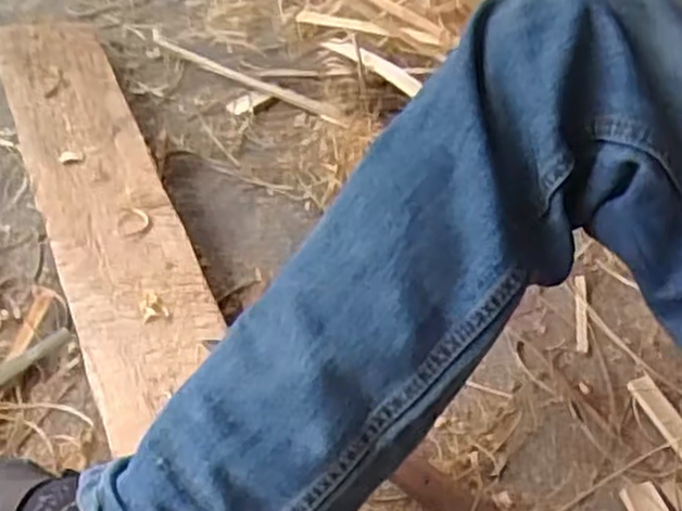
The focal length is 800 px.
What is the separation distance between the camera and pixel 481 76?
1.509ft

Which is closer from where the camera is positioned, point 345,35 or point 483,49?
point 483,49

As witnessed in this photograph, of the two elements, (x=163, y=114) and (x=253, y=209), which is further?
(x=163, y=114)

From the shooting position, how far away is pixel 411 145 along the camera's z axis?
46.6 centimetres

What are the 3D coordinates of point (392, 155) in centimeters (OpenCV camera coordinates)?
(3.0, -5.7, 47.1)

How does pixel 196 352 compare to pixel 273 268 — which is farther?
pixel 273 268

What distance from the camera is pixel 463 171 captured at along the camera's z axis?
1.479 feet

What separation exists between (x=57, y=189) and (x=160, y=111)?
0.228 meters

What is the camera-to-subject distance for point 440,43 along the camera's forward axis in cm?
94.8

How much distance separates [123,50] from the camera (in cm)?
112.3

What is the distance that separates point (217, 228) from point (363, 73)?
10.51 inches

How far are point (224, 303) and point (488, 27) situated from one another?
0.432 metres

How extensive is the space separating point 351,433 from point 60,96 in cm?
67.5

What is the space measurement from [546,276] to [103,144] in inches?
22.68

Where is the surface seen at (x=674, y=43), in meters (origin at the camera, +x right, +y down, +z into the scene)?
(0.179, -0.113, 0.434)

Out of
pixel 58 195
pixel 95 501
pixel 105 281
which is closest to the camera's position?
pixel 95 501

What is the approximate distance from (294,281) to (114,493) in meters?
0.152

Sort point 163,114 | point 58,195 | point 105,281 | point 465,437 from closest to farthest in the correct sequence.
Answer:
point 465,437
point 105,281
point 58,195
point 163,114

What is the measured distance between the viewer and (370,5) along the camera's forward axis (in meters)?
1.053

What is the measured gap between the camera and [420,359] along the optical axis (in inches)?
17.37

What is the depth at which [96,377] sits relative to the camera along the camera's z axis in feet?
2.231

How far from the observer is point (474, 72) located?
455 millimetres

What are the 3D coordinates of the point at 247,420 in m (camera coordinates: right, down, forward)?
(-0.052, 0.092, 0.437)
